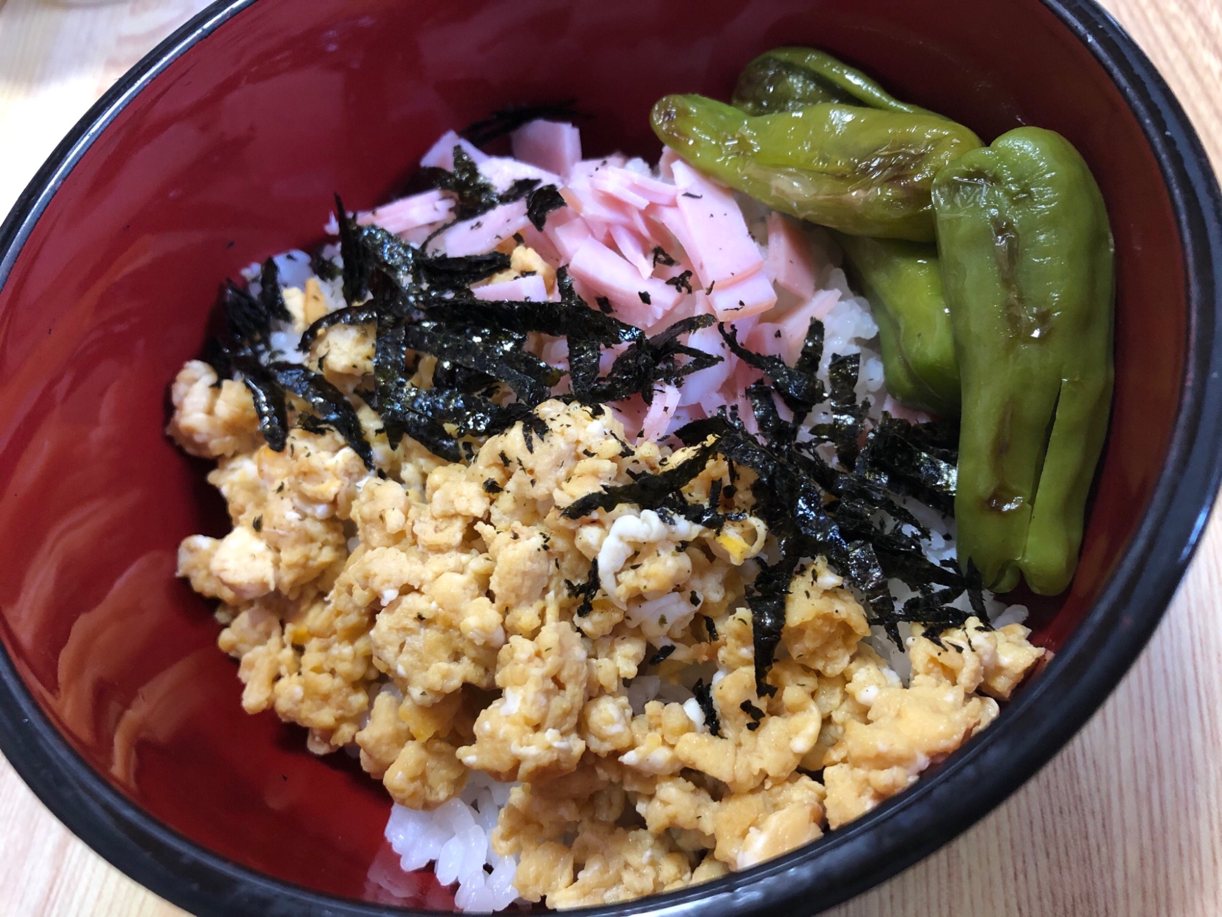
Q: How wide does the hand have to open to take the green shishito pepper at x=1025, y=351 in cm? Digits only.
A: 1.9
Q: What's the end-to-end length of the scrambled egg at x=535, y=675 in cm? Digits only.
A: 10.2
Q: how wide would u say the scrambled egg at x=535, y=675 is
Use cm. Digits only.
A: 5.3
